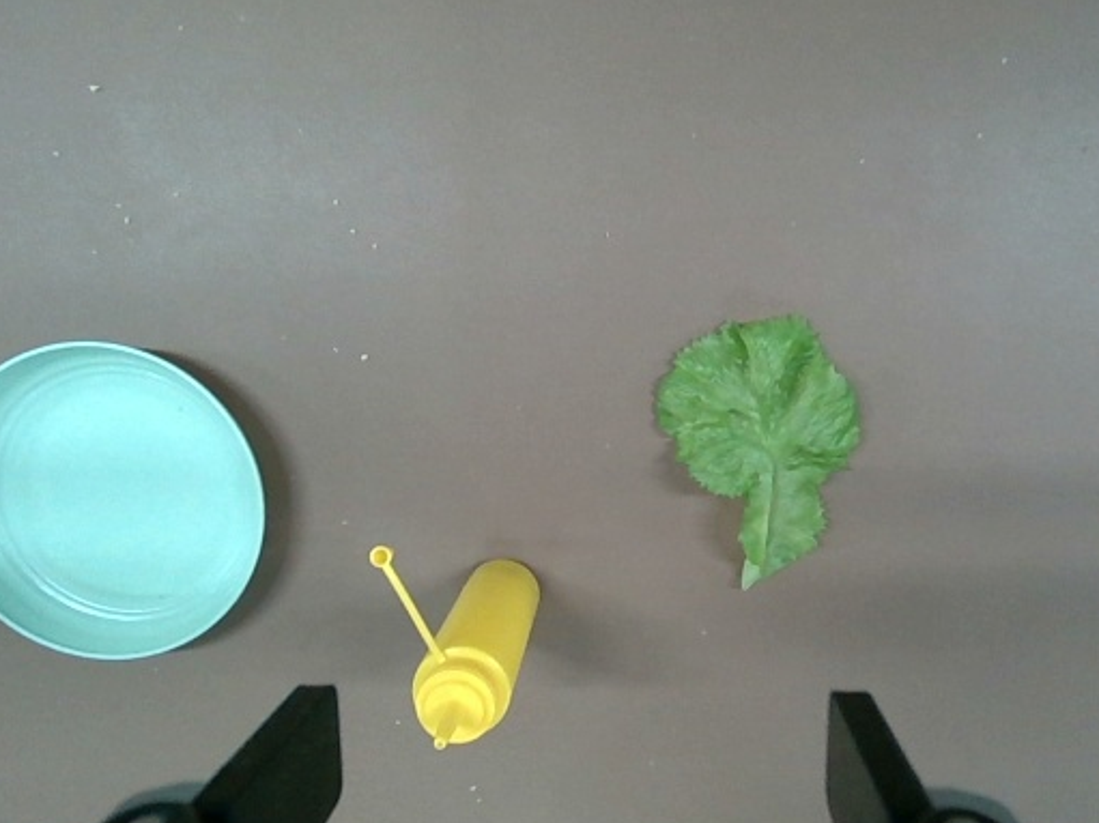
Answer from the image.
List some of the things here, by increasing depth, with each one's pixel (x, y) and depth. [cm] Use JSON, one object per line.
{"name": "yellow squeeze bottle", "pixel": [463, 686], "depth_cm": 38.6}
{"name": "green lettuce leaf", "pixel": [760, 413], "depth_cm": 51.2}

